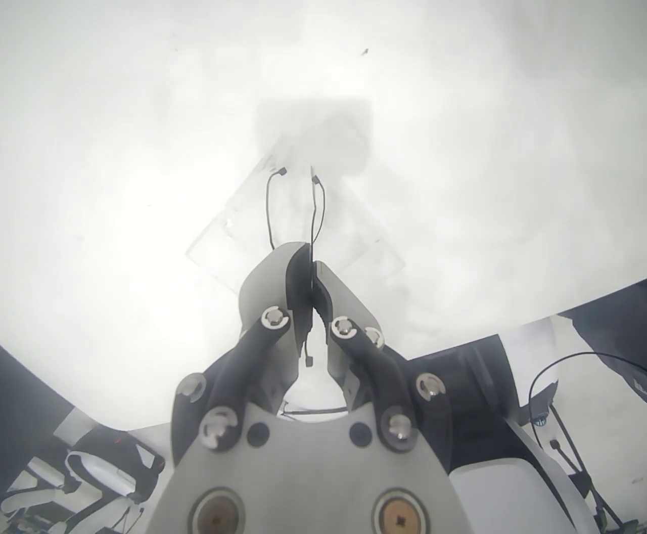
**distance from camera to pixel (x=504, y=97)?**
12.4 cm

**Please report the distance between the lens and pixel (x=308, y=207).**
16.5 cm

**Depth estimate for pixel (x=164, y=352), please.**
25.7 cm

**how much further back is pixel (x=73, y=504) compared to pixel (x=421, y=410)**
218.6 cm

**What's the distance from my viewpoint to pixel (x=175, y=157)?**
15.7 cm

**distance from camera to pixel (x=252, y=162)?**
15.4 cm

